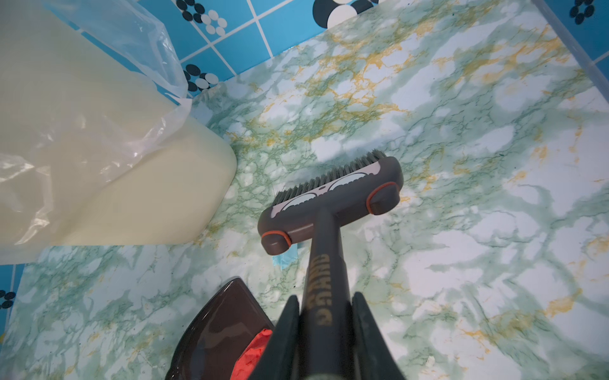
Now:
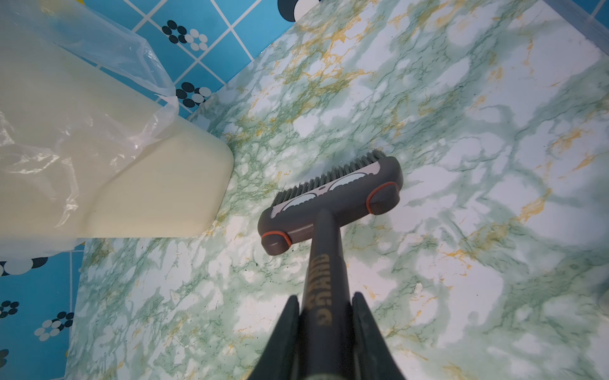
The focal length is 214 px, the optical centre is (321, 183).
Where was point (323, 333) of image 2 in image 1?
on the gripper
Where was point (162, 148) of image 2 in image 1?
[163, 153]
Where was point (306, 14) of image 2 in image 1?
[340, 23]
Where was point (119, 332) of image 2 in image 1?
[72, 332]
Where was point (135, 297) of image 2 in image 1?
[97, 295]
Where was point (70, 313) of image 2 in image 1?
[10, 293]
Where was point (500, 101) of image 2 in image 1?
[540, 182]
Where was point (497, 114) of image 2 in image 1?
[536, 196]
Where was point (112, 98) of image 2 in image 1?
[113, 92]
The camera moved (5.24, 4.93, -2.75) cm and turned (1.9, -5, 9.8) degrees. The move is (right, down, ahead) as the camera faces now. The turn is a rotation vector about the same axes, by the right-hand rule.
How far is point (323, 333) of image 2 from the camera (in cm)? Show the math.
In image 1: it moves with the camera, so can't triangulate
Depth: about 7.2 cm
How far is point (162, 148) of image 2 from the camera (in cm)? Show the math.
In image 1: (163, 153)
Lens distortion: small
Without the rotation = (163, 153) rotated by (-1.9, 5, -9.8) degrees = (188, 186)
Disparity in y = 186 - 148 = 38 px
Pixels from centre = 186 - 183 = 3 px
Depth = (focal length * move down - pixels from centre * move ahead) / disparity = (214 * 4.93 - 3 * (-2.75)) / 38 = (1055.02 - (-8.25)) / 38 = 1063.27 / 38 = 28.0 cm
